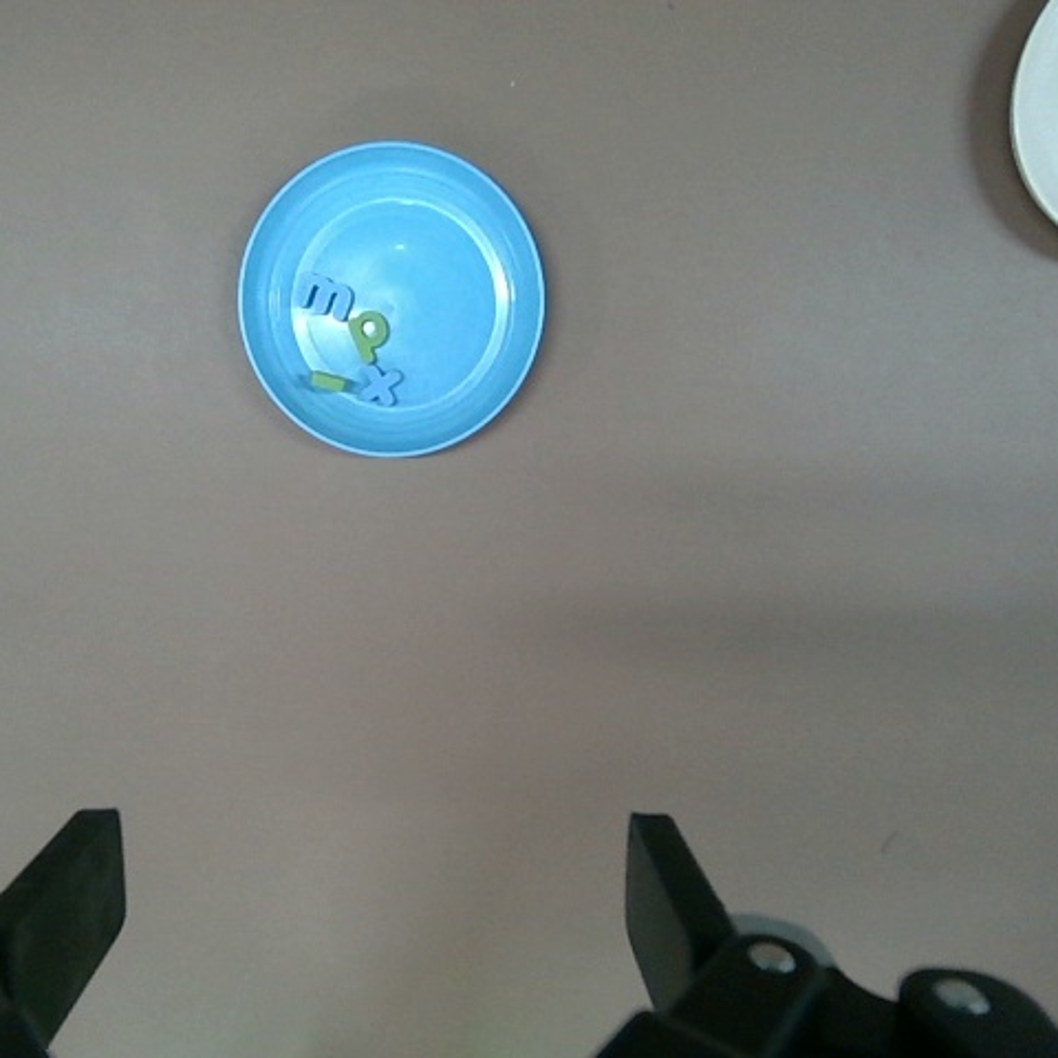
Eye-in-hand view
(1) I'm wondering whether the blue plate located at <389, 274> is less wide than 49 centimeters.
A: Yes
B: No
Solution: A: Yes
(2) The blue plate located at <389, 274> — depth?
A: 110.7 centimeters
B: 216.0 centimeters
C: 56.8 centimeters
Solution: C: 56.8 centimeters
